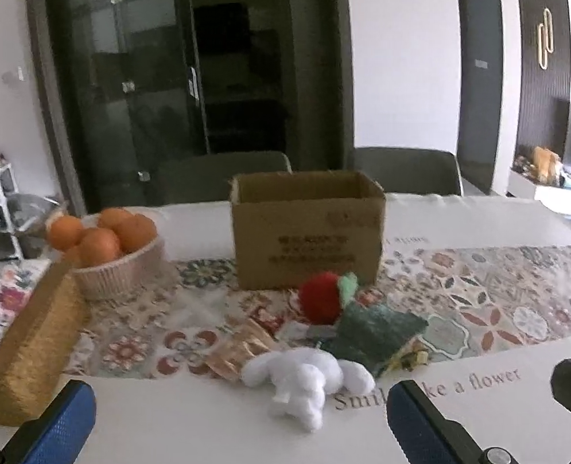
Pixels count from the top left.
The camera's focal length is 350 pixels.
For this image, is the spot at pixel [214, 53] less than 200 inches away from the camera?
yes
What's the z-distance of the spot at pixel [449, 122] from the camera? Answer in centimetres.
I'd estimate 168.1 centimetres.
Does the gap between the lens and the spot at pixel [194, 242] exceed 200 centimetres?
no
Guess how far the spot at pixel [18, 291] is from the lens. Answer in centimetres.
About 37.1 centimetres from the camera.
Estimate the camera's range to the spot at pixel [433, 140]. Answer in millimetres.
Its depth is about 1724 millimetres.
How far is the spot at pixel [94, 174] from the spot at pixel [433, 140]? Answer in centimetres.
About 185.9 centimetres apart.
